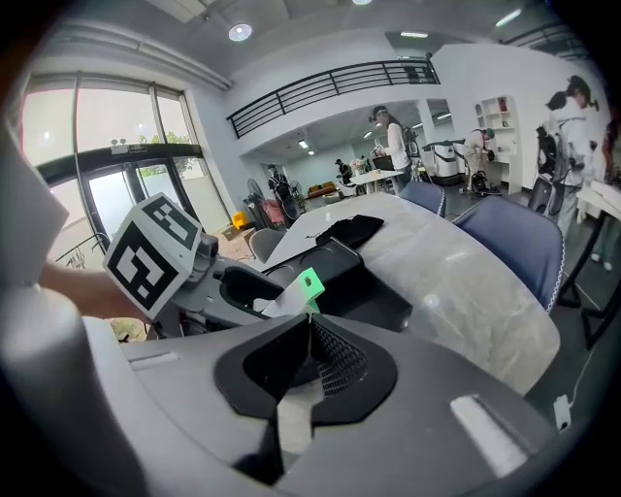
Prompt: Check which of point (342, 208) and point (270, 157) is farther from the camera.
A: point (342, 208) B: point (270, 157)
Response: B

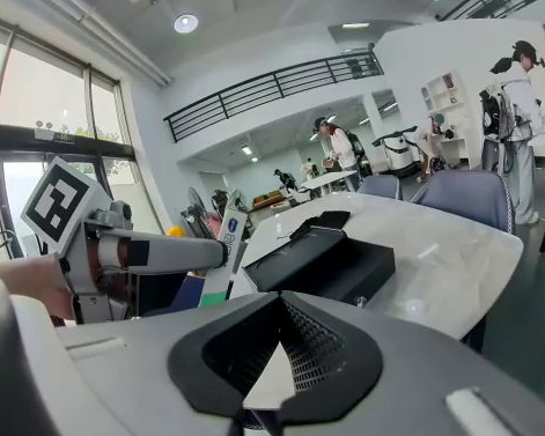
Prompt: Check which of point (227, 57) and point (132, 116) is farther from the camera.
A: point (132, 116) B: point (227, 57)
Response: B

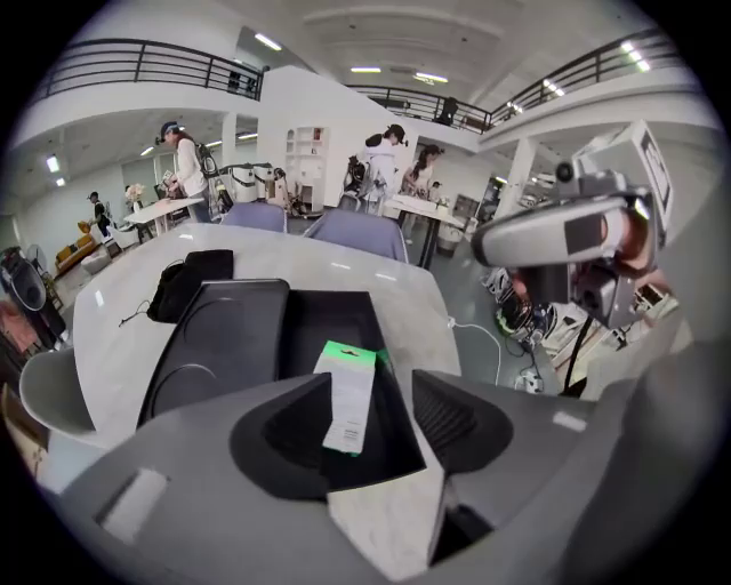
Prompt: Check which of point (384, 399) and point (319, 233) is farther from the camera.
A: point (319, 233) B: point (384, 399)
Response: A

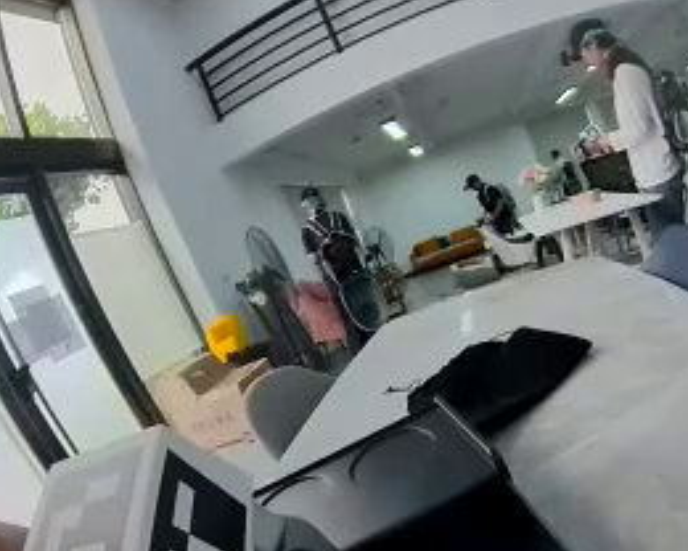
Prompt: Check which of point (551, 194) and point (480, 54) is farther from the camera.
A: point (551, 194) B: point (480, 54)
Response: B

